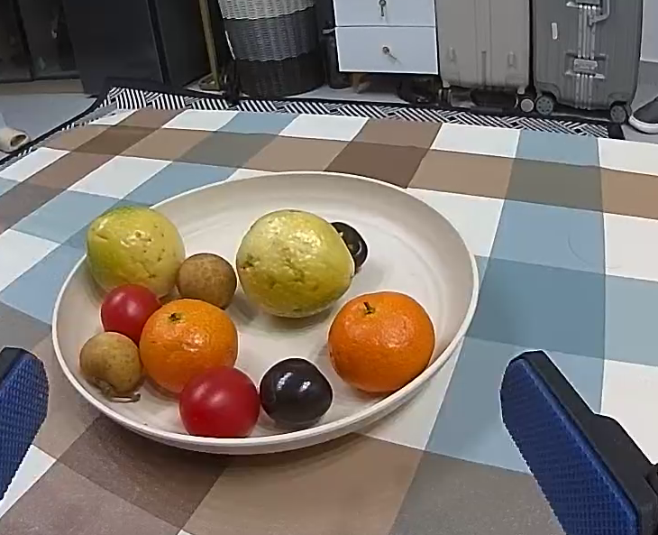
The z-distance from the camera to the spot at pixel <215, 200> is 13 inches.
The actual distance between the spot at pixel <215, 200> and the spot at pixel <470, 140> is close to 9 inches.
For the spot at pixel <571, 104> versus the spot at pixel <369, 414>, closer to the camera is the spot at pixel <369, 414>.
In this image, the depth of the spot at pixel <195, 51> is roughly 86 inches.
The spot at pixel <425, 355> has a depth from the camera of 9 inches.
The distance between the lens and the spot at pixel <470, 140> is 17 inches.
